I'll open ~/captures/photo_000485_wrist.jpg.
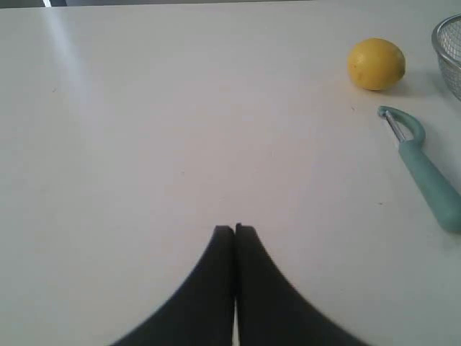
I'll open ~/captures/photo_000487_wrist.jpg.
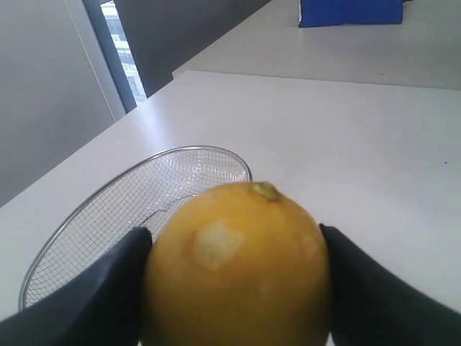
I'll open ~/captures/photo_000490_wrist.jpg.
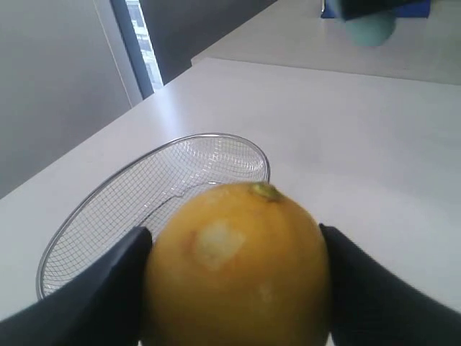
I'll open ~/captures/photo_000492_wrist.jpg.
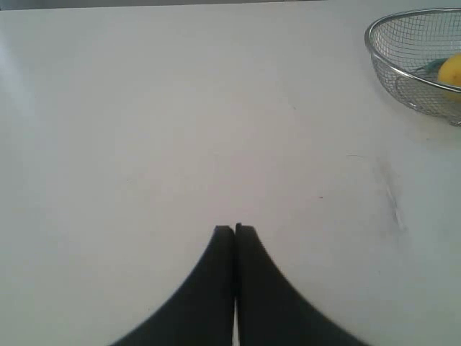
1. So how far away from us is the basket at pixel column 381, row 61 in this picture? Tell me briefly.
Approximately 36.9 cm.
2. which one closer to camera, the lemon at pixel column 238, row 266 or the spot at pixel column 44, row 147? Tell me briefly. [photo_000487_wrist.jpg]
The lemon at pixel column 238, row 266 is nearer the lens.
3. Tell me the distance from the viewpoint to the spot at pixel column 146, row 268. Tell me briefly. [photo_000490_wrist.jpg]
Looks like 10.7 cm.
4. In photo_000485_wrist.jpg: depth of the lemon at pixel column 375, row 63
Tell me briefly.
Roughly 39.2 cm from the viewpoint.
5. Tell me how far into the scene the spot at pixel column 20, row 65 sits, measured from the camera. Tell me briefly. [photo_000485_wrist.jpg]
The spot at pixel column 20, row 65 sits about 49.9 cm away.
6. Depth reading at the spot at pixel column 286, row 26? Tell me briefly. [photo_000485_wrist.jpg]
The spot at pixel column 286, row 26 sits about 58.4 cm away.
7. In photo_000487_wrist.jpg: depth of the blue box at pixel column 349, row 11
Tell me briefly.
Close to 95.5 cm.
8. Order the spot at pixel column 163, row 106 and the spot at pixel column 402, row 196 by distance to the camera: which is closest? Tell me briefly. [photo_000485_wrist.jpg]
Pretty sure it's the spot at pixel column 402, row 196.
